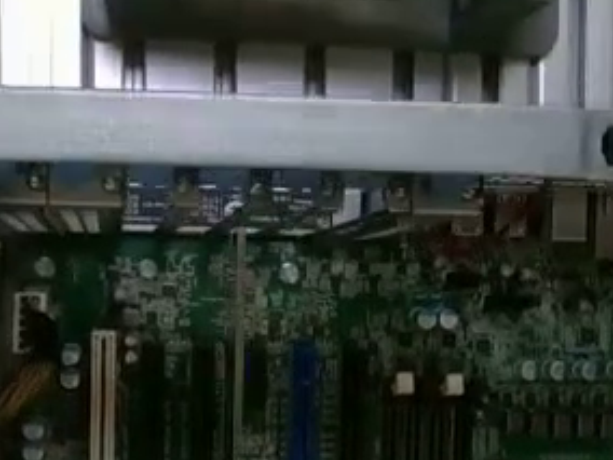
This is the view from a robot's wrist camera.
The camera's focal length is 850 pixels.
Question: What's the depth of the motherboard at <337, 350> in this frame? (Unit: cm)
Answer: Approximately 35.7 cm

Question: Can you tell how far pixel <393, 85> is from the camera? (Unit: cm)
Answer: Approximately 39.5 cm

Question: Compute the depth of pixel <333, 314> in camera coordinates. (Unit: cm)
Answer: Approximately 35.8 cm

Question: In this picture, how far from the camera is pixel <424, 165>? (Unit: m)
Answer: Approximately 0.210 m

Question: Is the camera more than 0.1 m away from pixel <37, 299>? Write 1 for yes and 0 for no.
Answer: 1

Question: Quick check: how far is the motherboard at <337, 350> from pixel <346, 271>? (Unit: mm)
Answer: Approximately 33 mm

